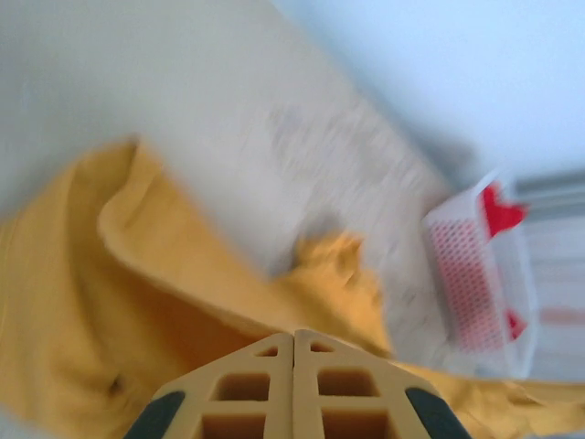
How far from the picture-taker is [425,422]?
0.178 feet

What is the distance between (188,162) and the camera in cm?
30.3

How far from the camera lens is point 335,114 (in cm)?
48.2

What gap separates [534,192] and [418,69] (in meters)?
0.474

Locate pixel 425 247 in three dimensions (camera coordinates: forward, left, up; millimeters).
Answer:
(633, -243, -54)

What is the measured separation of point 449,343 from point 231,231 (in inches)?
20.67

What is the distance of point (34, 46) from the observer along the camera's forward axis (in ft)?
0.755

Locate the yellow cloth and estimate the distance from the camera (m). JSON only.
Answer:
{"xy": [82, 311], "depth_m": 0.215}

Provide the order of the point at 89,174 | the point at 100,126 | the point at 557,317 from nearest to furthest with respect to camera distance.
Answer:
the point at 89,174 → the point at 100,126 → the point at 557,317

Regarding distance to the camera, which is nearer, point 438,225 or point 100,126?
point 100,126

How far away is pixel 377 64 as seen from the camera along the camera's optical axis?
0.601 meters

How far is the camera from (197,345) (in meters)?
0.254

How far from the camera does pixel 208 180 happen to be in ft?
1.036

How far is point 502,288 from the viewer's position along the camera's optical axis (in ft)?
2.498

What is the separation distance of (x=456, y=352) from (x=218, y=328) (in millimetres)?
556

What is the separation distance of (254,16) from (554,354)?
2.716 feet

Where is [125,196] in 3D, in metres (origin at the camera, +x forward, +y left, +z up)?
(0.238, 0.109, 0.014)

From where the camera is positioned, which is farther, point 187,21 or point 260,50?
point 260,50
